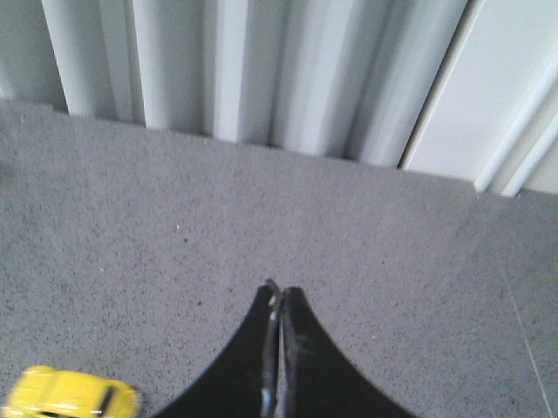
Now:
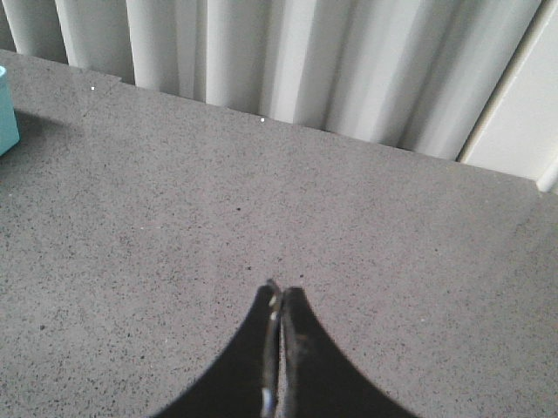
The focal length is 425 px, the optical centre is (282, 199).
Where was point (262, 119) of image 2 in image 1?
[206, 140]
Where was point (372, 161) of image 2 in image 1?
[318, 175]
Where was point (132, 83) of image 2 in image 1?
[64, 110]
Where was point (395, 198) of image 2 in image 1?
[342, 212]
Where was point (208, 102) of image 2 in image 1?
[148, 125]
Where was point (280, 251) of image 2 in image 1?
[230, 281]
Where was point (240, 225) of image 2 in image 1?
[188, 258]
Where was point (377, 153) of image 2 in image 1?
[322, 167]
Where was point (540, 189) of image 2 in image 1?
[477, 190]
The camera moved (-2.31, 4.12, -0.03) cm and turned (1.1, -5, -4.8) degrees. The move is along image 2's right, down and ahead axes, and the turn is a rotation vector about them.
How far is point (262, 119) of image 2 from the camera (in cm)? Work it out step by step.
Match in image 1: (206, 140)
Lens distortion: small
Corrected for the turn = (206, 140) rotated by (-1.1, 5, 4.8) degrees = (249, 144)
Disparity in y = 144 - 119 = 25 px
Pixels from centre = 144 - 199 = -55 px
Depth = (focal length · move down - pixels from centre · move ahead) / disparity = (425 · 4.12 - (-55) · (-0.03)) / 25 = (1751 - 1.65) / 25 = 1749.35 / 25 = 70.0 cm
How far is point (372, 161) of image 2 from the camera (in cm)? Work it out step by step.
Match in image 1: (318, 175)
Lens distortion: small
Corrected for the turn = (318, 175) rotated by (-1.1, 5, 4.8) degrees = (357, 188)
Disparity in y = 188 - 161 = 27 px
Pixels from centre = 188 - 199 = -11 px
Depth = (focal length · move down - pixels from centre · move ahead) / disparity = (425 · 4.12 - (-11) · (-0.03)) / 27 = (1751 - 0.33) / 27 = 1750.67 / 27 = 64.8 cm
